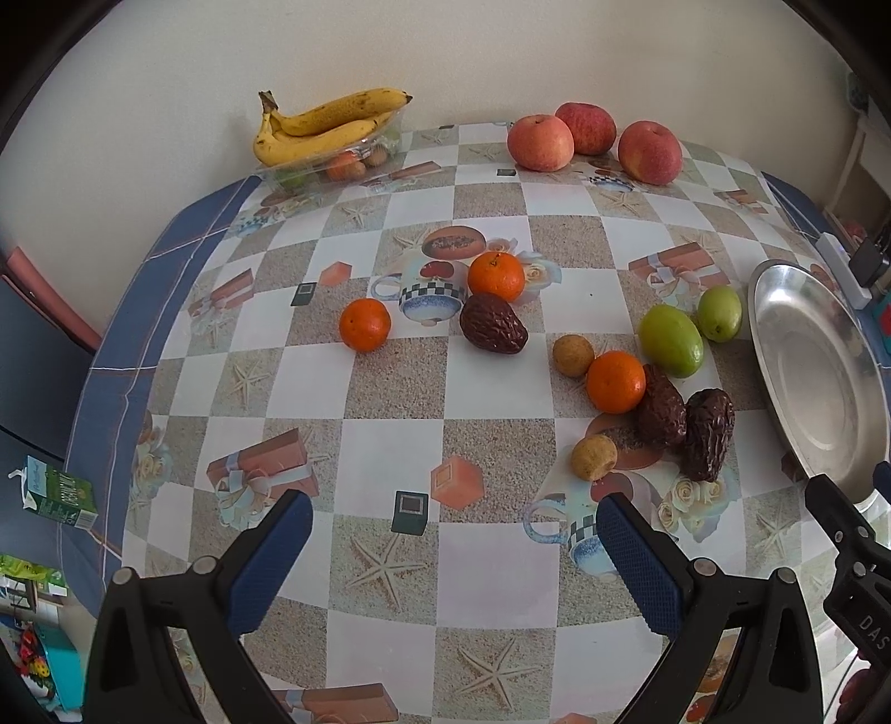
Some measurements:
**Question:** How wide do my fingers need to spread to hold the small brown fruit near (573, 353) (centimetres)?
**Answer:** 2.4 centimetres

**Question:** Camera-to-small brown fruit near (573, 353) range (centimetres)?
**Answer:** 19.0 centimetres

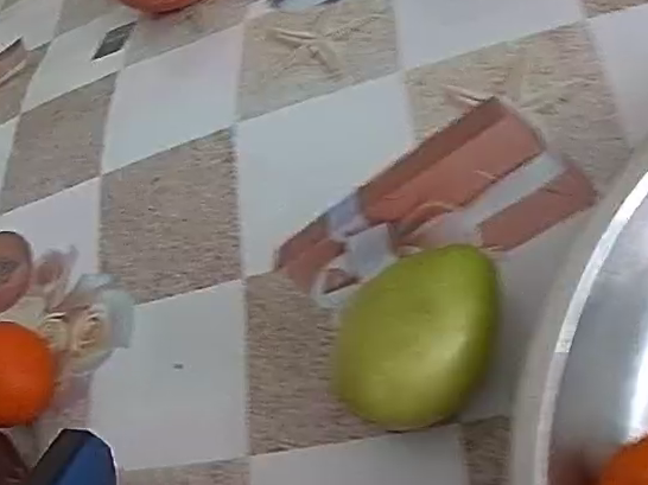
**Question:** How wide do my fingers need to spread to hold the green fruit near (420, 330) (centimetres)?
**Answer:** 3.9 centimetres

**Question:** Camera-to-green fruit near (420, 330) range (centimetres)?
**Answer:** 17.4 centimetres

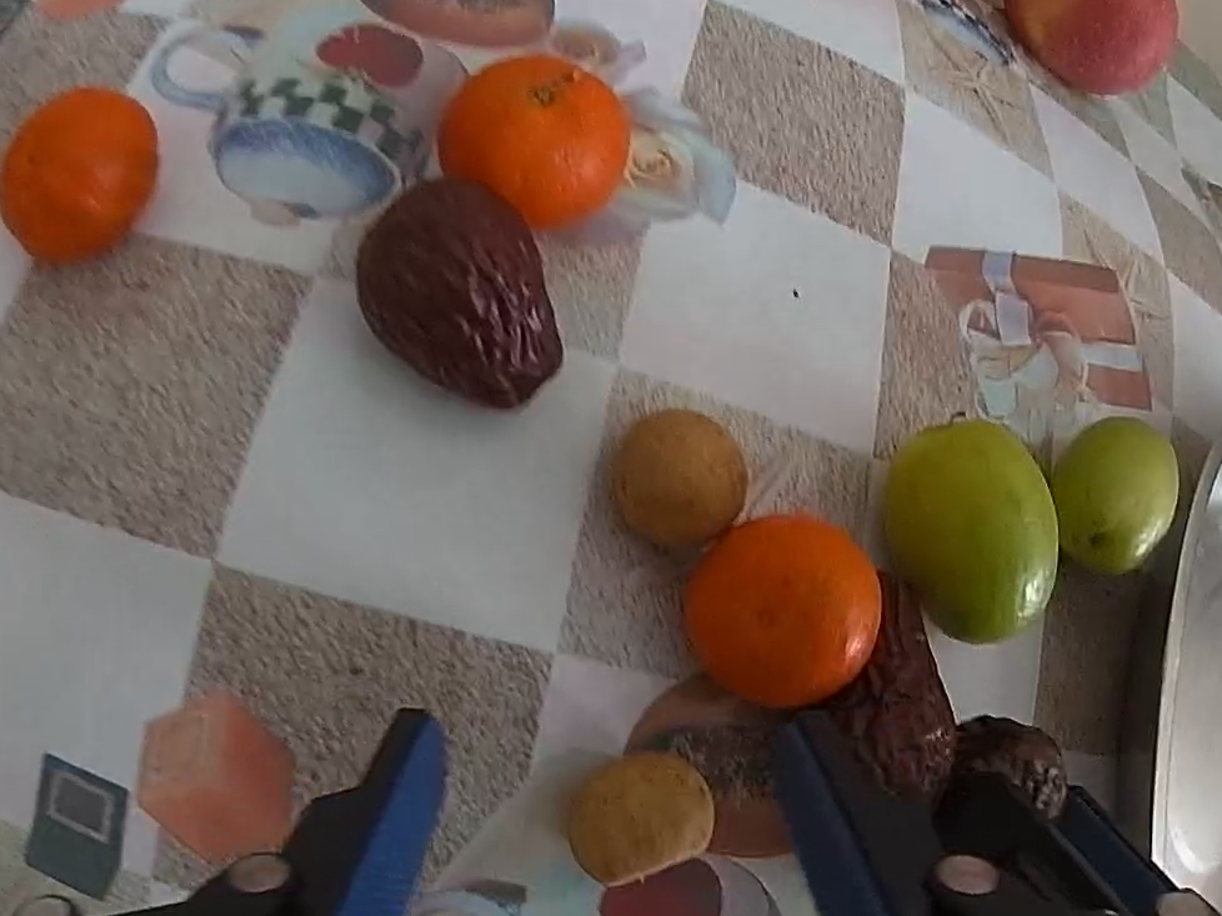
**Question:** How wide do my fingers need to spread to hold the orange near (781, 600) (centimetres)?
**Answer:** 3.6 centimetres

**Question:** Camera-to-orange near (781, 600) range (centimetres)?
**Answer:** 12.9 centimetres

